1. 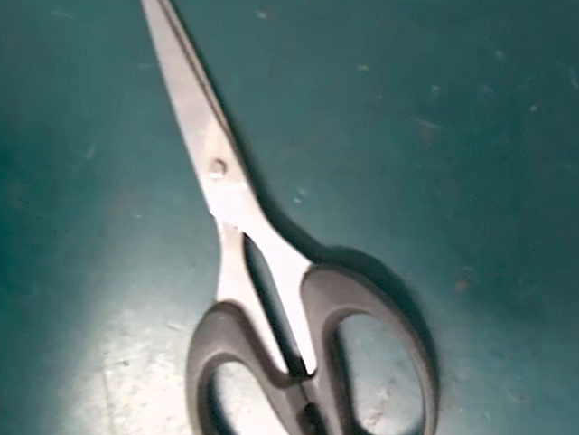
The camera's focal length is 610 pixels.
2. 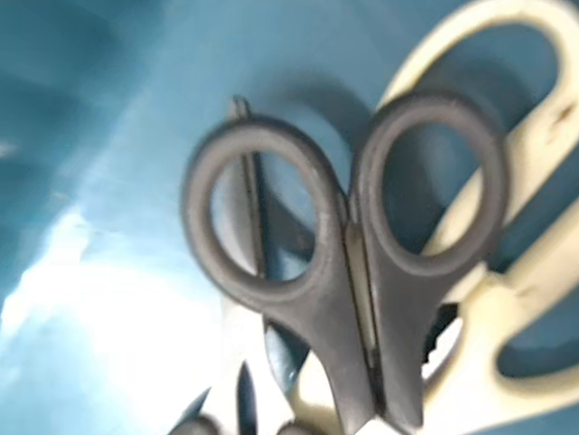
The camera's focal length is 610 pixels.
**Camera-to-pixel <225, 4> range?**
13.7 cm.

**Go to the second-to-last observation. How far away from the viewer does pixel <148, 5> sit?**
14.3 cm.

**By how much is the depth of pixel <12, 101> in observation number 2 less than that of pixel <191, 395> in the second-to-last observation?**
2.7 cm.

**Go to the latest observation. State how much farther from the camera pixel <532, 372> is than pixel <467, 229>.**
2.1 cm.

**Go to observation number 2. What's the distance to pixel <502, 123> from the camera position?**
13.4 cm.

